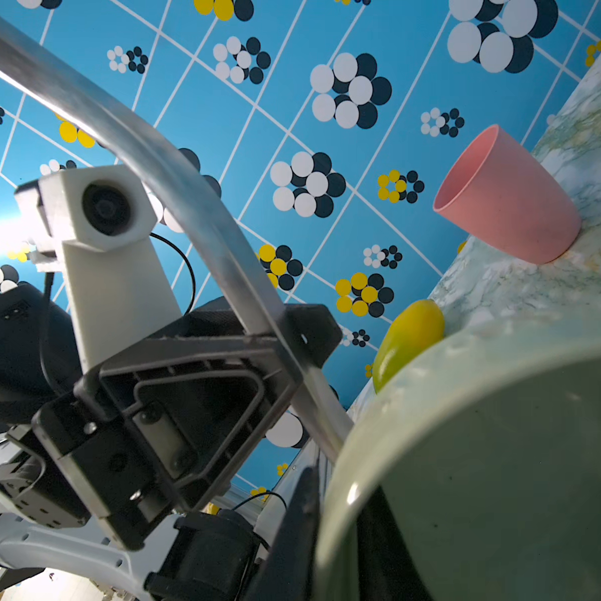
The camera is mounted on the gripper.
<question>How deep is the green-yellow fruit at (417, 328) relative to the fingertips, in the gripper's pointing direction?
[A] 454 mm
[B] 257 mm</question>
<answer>B</answer>
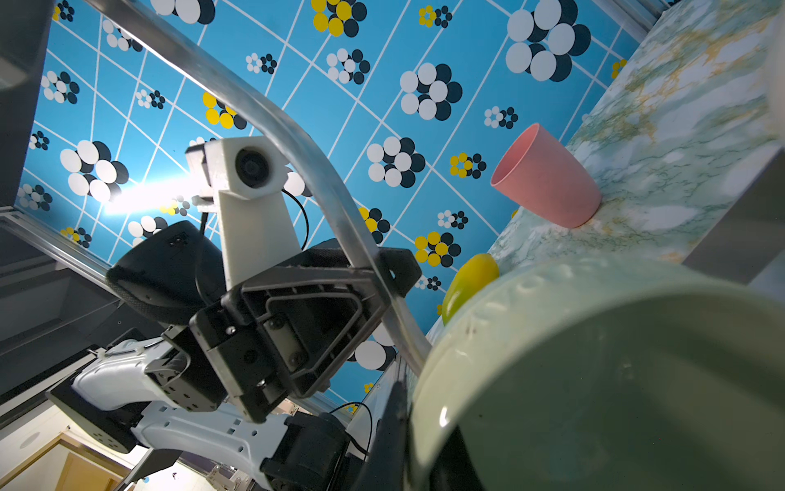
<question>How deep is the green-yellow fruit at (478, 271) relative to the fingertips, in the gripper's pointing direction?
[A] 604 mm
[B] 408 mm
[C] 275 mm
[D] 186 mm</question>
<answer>C</answer>
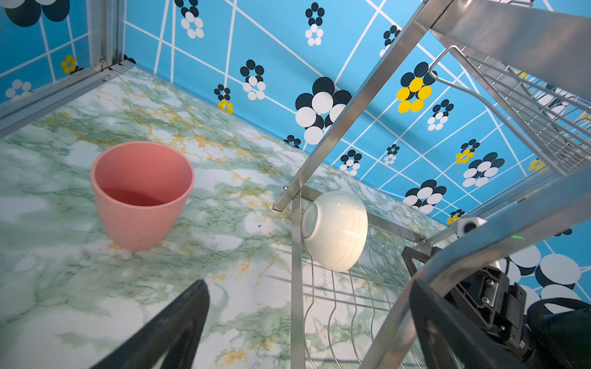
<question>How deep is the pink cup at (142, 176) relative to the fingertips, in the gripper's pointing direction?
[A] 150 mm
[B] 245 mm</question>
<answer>A</answer>
